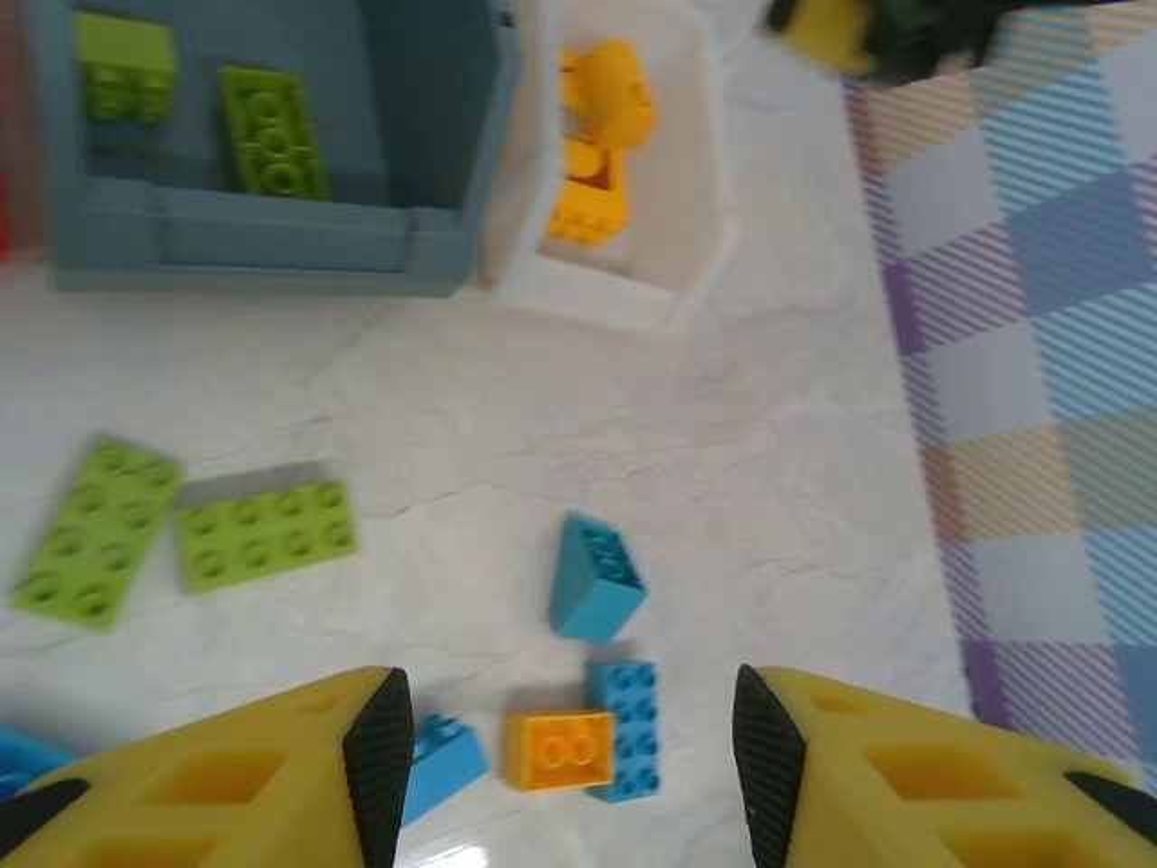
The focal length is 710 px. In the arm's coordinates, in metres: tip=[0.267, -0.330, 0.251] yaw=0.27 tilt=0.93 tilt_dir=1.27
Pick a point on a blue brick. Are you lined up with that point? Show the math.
Blue brick: pixel (601, 592)
Going straight down, the gripper lands at: (222, 665)
Offset right in the image ≈ 0.156 m
Offset up in the image ≈ 0.031 m
Image right, in the arm's axes = (cos(yaw), sin(yaw)) = (cos(0.27), sin(0.27)) = (0.964, 0.267)
Image up, in the arm's axes = (-sin(yaw), cos(yaw)) = (-0.267, 0.964)
Move = offset right × image right + offset up × image up = 0.156 × (0.964, 0.267) + 0.031 × (-0.267, 0.964) = (0.142, 0.072) m
New position = tip + move = (0.267, -0.330) + (0.142, 0.072) = (0.409, -0.258) m
Distance to move = √(0.142² + 0.072²) = 0.159 m
Lined up (within 0.02 m)? 0.159 ≥ 0.02, so no
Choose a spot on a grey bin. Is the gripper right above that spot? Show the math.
Grey bin: pixel (407, 80)
Going straight down, the gripper lands at: (222, 665)
Offset right in the image ≈ 0.040 m
Offset up in the image ≈ 0.256 m
Image right, in the arm's axes = (cos(yaw), sin(yaw)) = (cos(0.27), sin(0.27)) = (0.964, 0.267)
Image up, in the arm's axes = (-sin(yaw), cos(yaw)) = (-0.267, 0.964)
Move = offset right × image right + offset up × image up = 0.040 × (0.964, 0.267) + 0.256 × (-0.267, 0.964) = (-0.030, 0.257) m
New position = tip + move = (0.267, -0.330) + (-0.030, 0.257) = (0.237, -0.073) m
Distance to move = √((-0.030)² + 0.257²) = 0.259 m
Lined up (within 0.02 m)? 0.259 ≥ 0.02, so no
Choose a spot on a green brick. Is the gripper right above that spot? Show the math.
Green brick: pixel (98, 541)
Going straight down, the gripper lands at: (222, 665)
Offset right in the image ≈ -0.047 m
Offset up in the image ≈ 0.043 m
Image right, in the arm's axes = (cos(yaw), sin(yaw)) = (cos(0.27), sin(0.27)) = (0.964, 0.267)
Image up, in the arm's axes = (-sin(yaw), cos(yaw)) = (-0.267, 0.964)
Move = offset right × image right + offset up × image up = -0.047 × (0.964, 0.267) + 0.043 × (-0.267, 0.964) = (-0.057, 0.029) m
New position = tip + move = (0.267, -0.330) + (-0.057, 0.029) = (0.210, -0.301) m
Distance to move = √((-0.057)² + 0.029²) = 0.064 m
Lined up (within 0.02 m)? 0.064 ≥ 0.02, so no
